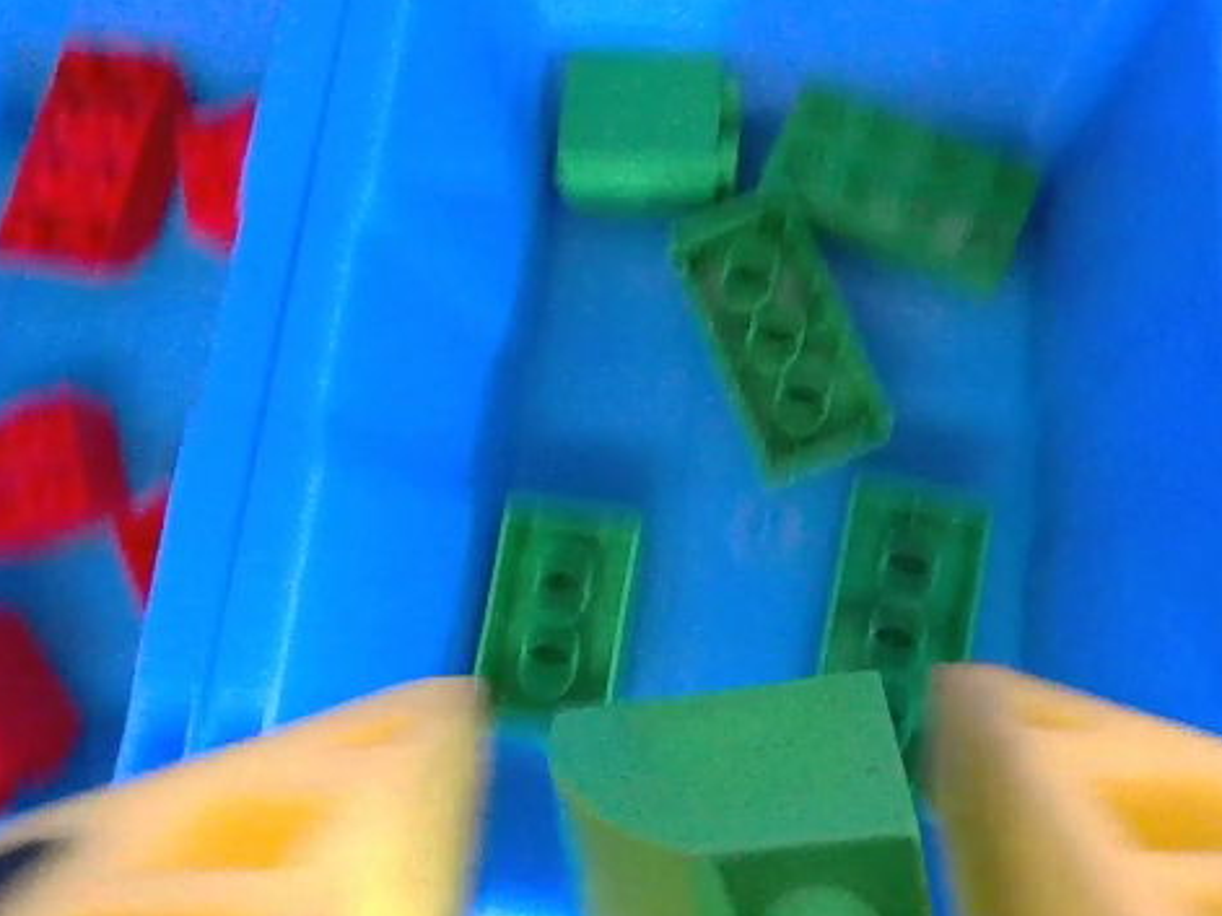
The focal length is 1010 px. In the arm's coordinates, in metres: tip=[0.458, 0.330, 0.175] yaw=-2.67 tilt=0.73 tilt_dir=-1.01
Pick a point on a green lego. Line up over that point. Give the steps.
Green lego: pixel (748, 816)
Going straight down, the gripper lands at: (708, 719)
Offset right in the picture ≈ 0.004 m
Offset up in the picture ≈ -0.007 m
Picture right, in the arm's axes = (cos(yaw), sin(yaw)) = (cos(-2.67), sin(-2.67)) = (-0.891, -0.454)
Picture up, in the arm's axes = (-sin(yaw), cos(yaw)) = (0.454, -0.891)
Move = offset right * picture right + offset up * picture up = 0.004 * (-0.891, -0.454) + (-0.007) * (0.454, -0.891) = (-0.007, 0.004) m
Target = tip + move = (0.458, 0.330) + (-0.007, 0.004) = (0.451, 0.334) m
Distance to move = sqrt((-0.007)^2 + 0.004^2) = 0.008 m
Lined up before moving (within 0.02 m)? 0.008 < 0.02, so yes
